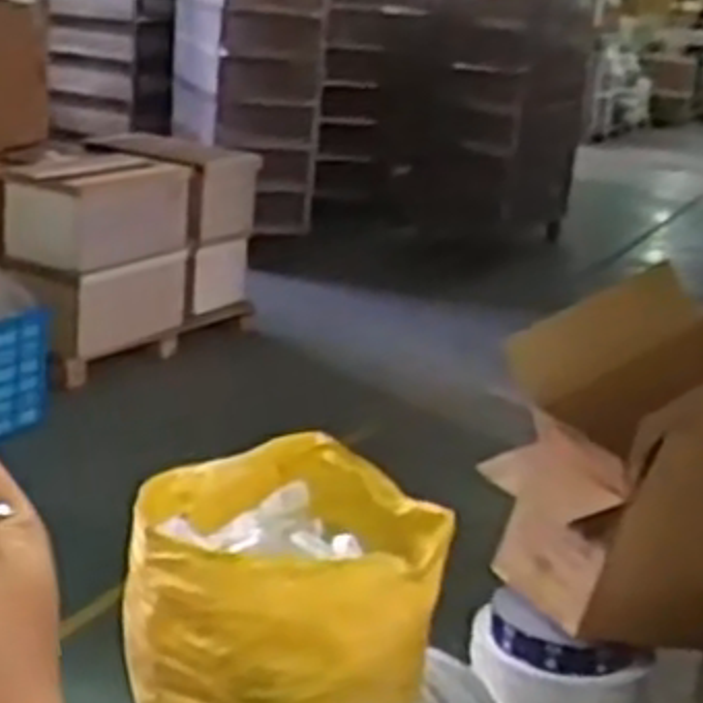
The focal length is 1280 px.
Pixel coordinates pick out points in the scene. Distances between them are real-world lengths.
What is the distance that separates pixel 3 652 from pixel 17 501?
0.056m

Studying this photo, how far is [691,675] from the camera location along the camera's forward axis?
2255 mm

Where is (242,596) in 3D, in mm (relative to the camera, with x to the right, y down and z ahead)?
(-114, 258, 1339)

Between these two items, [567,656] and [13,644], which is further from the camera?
[567,656]

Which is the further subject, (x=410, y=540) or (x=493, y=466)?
(x=493, y=466)

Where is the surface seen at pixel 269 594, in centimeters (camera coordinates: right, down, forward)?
(-8.6, 25.6, 134.1)

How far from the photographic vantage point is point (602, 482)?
213.2 centimetres

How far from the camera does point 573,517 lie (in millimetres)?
2180

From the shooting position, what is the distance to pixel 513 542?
7.645ft

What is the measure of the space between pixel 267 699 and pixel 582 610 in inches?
39.69

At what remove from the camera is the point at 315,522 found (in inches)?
67.83

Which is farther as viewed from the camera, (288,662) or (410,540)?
(410,540)

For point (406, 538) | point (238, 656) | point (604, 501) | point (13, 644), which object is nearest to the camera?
point (13, 644)

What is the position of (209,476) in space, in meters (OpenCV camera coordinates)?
(-0.186, 0.165, 1.674)

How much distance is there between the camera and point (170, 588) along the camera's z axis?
138.5 cm

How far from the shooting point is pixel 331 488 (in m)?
1.698

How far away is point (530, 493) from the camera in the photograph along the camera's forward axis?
224.0cm

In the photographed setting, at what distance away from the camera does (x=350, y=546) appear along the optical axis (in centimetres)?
158.4

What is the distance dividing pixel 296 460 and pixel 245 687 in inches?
16.96

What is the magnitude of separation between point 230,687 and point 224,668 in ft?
0.070

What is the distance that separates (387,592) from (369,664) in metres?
0.081

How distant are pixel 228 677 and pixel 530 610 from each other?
1.047m

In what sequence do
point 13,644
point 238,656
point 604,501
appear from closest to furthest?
point 13,644, point 238,656, point 604,501
